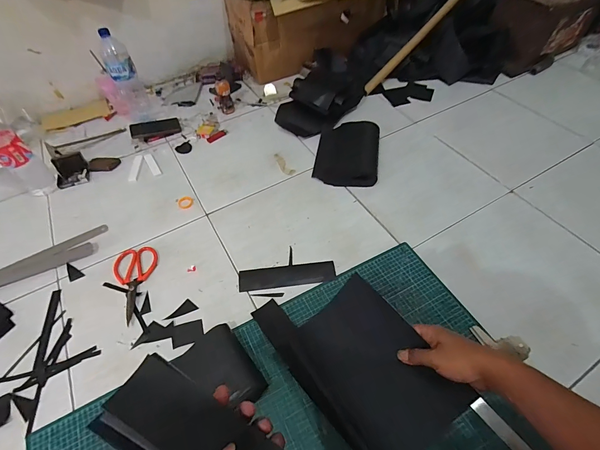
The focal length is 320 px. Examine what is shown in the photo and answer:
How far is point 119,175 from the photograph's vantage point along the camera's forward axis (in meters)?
1.032

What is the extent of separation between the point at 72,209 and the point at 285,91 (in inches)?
33.39

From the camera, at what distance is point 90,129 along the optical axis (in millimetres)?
1204

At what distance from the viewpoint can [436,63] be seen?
4.208 feet

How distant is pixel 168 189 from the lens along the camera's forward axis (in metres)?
0.987

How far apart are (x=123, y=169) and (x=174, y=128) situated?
23.8 cm

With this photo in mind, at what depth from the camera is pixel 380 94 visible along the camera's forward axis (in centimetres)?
123.1

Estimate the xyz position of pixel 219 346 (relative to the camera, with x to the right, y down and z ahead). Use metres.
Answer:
(-0.165, 0.250, 0.653)

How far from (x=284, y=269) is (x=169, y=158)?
1.932ft

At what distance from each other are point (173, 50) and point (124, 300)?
109.8cm

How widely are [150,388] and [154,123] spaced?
1.078 m

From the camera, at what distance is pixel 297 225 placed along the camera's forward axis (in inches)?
34.42

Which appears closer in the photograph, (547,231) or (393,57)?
(547,231)

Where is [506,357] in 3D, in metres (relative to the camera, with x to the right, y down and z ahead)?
(0.250, 0.160, 0.384)

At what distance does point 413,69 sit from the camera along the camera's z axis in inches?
51.23

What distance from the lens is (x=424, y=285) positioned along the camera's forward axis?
0.753 metres

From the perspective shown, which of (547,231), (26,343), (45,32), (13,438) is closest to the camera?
(13,438)

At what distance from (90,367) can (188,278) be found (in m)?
0.268

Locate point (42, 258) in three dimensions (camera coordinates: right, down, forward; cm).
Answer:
(-69.5, 9.0, 85.5)

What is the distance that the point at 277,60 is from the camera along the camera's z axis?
1295 millimetres

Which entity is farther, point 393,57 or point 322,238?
point 393,57

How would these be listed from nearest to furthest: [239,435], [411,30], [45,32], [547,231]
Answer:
[239,435]
[547,231]
[45,32]
[411,30]

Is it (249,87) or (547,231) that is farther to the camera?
(249,87)
